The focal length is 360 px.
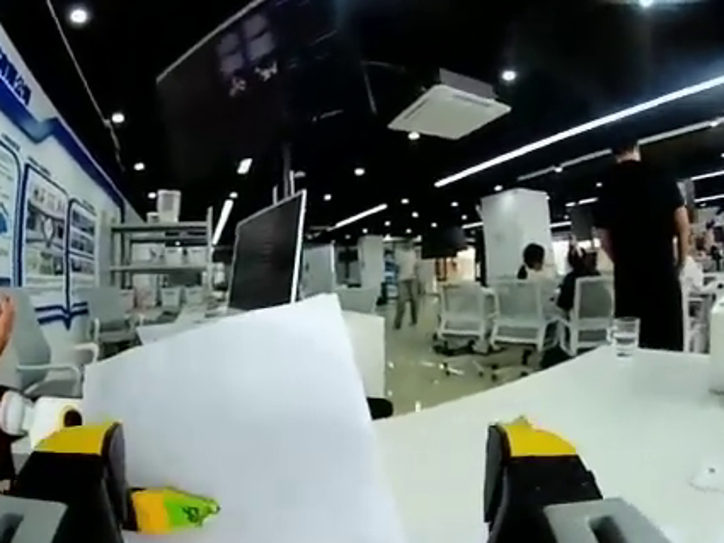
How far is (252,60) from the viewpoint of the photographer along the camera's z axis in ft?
2.07

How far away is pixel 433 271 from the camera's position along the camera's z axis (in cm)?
504.7

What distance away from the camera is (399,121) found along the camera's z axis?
324.2cm

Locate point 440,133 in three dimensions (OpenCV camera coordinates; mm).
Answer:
(848, -1411, 3479)

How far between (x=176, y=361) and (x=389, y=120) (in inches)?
136.89

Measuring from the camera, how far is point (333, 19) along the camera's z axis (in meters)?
0.53

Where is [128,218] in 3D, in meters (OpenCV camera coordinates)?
(-3.569, -0.828, 4.659)

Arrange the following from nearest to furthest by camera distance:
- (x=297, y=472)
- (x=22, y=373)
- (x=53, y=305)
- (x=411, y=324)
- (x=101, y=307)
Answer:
(x=297, y=472)
(x=22, y=373)
(x=53, y=305)
(x=101, y=307)
(x=411, y=324)

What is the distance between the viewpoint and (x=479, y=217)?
226.40 inches

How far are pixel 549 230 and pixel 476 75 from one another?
3700mm

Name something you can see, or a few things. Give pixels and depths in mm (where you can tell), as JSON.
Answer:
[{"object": "monitor", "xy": [268, 251], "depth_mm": 692}, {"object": "white table", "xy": [644, 416]}]

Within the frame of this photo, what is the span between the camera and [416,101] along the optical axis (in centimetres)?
286.1

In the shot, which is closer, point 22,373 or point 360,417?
point 360,417

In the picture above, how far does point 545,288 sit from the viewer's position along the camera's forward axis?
2687 mm

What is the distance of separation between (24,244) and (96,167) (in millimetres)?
2063

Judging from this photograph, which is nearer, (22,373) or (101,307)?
(22,373)

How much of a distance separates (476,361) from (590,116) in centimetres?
304.7

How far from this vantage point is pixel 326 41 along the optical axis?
553 millimetres
